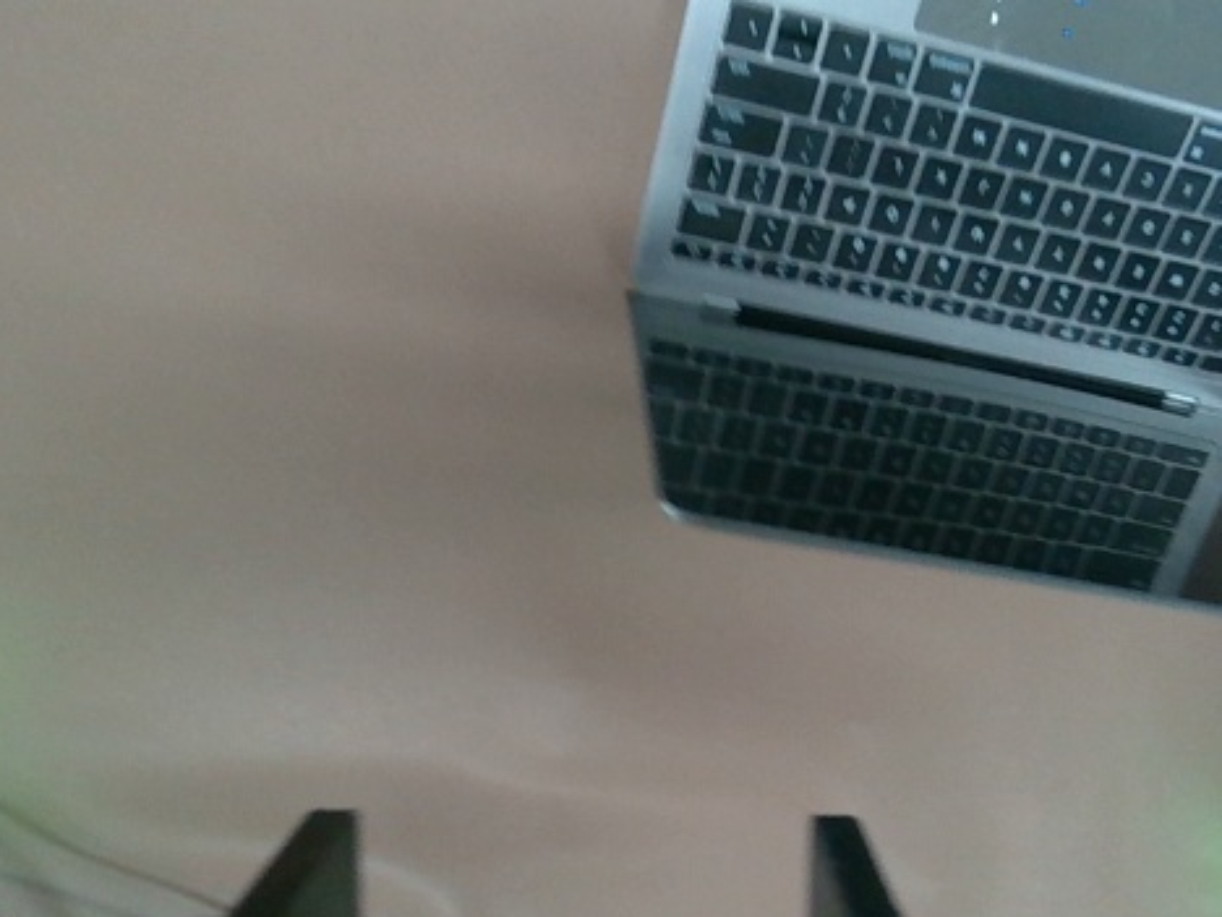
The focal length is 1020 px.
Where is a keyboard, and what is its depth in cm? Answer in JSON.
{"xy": [868, 165], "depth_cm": 40.2}
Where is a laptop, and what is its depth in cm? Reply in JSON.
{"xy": [1043, 121], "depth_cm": 39.7}
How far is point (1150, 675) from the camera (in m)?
0.546
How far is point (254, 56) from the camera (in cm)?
37.6
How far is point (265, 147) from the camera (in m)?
0.391
